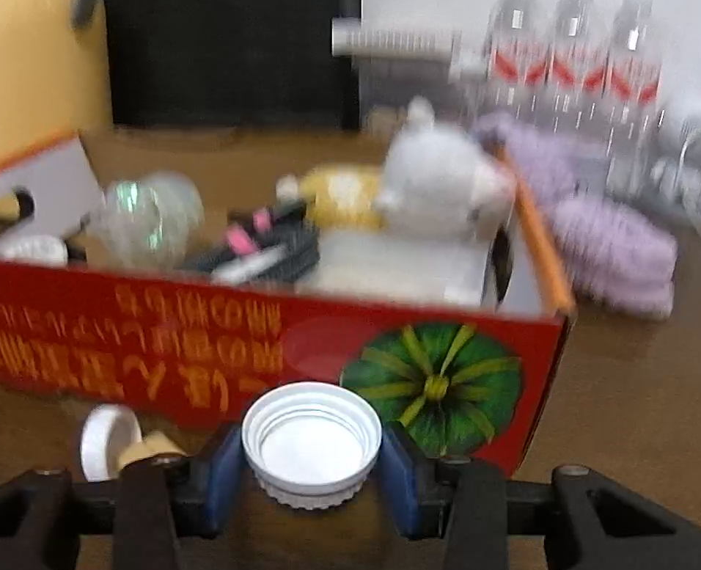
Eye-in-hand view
Question: Check whether the camera can see a red cardboard box.
Answer: Yes.

Question: Locate a wide white bottle cap and estimate the distance from the camera (centimetres).
Answer: (312, 447), 13.5 cm

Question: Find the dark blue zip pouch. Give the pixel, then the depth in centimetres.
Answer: This photo doesn't show any dark blue zip pouch.

Question: At what distance from the camera does the purple cloth appear? (Unit: centimetres)
Answer: I'd estimate 30.2 cm.

